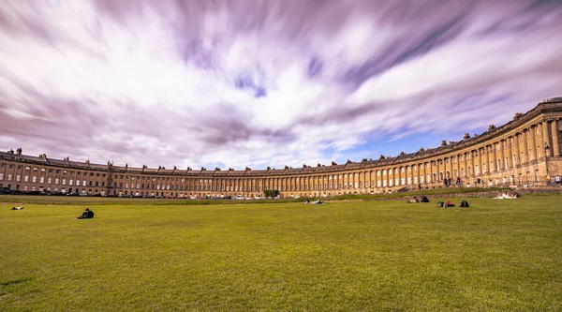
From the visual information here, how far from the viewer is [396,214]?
22.0 metres

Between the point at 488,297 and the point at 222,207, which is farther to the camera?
the point at 222,207

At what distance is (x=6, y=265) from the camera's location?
9.26m

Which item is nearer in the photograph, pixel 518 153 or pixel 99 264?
pixel 99 264

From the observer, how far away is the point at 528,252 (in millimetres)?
9266

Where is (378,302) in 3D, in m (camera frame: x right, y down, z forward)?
(2.11, 3.14, 6.11)

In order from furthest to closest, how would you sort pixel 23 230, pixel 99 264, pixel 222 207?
1. pixel 222 207
2. pixel 23 230
3. pixel 99 264

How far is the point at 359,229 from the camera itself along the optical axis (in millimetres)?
15328

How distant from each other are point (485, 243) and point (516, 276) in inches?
155

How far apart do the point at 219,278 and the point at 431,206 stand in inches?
1019

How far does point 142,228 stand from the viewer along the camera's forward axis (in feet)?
59.4

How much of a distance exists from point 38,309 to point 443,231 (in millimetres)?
14785

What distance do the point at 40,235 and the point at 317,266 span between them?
1510 cm

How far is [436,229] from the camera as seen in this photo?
14258 millimetres

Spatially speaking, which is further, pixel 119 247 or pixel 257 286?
pixel 119 247

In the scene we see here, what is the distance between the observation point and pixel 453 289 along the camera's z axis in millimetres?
6641

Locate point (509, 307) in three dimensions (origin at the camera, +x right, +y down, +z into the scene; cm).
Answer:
(462, 307, 575)

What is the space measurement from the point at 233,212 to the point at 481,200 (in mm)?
27291

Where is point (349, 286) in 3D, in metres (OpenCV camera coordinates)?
(1.69, 3.20, 6.98)

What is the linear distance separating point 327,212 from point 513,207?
1463cm

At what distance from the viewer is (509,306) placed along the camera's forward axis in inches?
228

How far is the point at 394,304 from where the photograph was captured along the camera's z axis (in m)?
6.03

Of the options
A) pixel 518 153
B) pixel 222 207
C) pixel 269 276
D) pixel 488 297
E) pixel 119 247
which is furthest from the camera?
pixel 518 153
